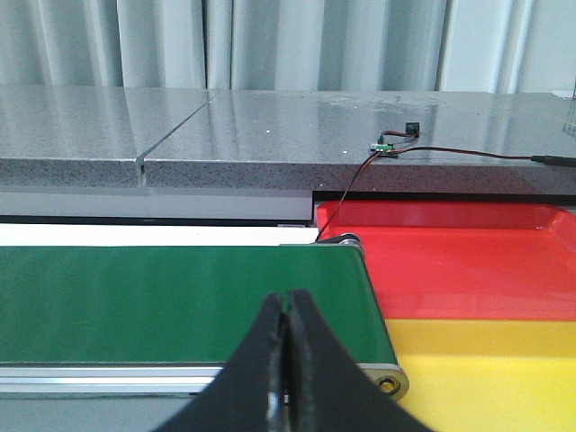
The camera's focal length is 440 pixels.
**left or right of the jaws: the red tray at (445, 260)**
right

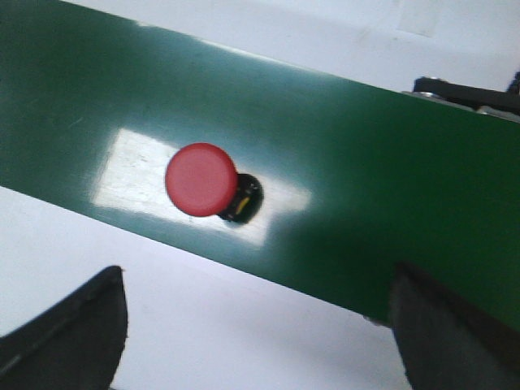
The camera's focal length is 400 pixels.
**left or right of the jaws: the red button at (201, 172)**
left

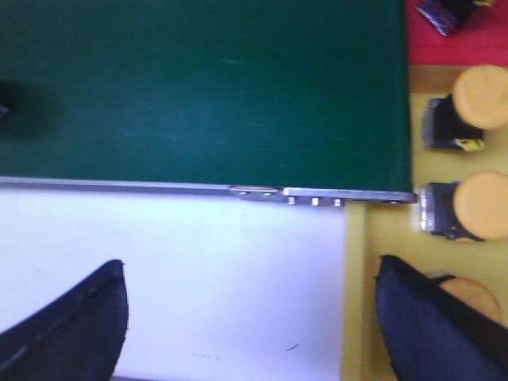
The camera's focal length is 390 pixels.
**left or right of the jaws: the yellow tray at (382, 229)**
right

